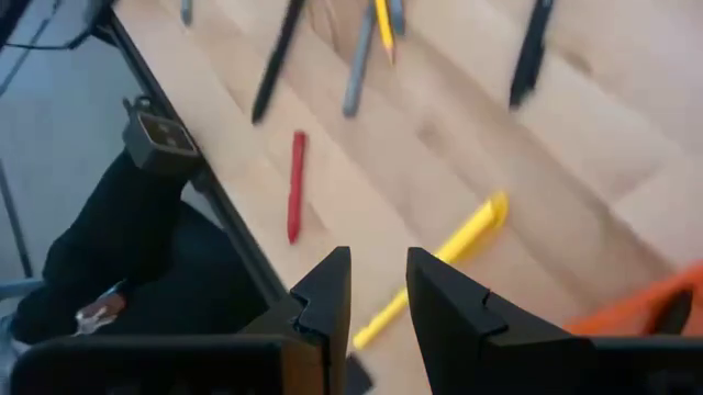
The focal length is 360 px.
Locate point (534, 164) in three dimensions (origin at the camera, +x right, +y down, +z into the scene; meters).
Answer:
(0.109, -0.021, 0.210)

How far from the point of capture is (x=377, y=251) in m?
0.243

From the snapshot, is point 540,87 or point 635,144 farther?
point 540,87

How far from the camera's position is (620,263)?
0.185 m

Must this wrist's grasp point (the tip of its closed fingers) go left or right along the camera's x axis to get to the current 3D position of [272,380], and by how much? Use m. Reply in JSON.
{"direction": "left", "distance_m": 0.018}

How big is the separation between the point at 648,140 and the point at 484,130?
0.273 feet

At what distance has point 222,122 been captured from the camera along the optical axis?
12.69 inches

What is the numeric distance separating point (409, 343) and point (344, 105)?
172 millimetres

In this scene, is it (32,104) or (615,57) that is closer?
(615,57)

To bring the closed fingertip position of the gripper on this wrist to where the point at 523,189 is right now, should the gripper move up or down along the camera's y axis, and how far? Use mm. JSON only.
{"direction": "up", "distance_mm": 25}

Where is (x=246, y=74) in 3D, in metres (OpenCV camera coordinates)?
(-0.092, -0.112, 0.318)

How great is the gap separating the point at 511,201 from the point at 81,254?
1.254 feet

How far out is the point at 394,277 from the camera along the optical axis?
0.772 feet

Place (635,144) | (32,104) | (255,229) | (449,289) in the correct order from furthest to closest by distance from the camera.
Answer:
(32,104), (255,229), (635,144), (449,289)

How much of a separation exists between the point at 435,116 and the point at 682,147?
130 millimetres

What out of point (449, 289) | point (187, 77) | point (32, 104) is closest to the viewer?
point (449, 289)

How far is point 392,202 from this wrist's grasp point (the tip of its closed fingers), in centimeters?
13.7

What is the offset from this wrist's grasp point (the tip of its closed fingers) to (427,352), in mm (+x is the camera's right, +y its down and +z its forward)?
(9, 19, -22)

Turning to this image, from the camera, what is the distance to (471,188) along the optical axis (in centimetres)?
22.3

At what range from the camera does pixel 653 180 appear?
0.606ft

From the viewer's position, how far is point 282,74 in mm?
300

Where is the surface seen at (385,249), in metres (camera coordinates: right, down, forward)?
(0.024, 0.033, 0.241)

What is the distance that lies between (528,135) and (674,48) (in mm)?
82

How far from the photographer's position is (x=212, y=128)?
327mm

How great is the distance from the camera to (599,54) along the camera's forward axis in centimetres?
20.3

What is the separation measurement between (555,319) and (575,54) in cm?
15.4

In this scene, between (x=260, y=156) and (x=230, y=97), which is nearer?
(x=260, y=156)
